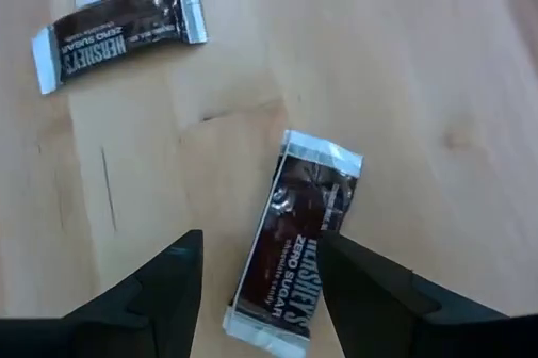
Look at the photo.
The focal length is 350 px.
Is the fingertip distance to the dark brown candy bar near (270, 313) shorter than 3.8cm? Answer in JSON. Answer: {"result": true}
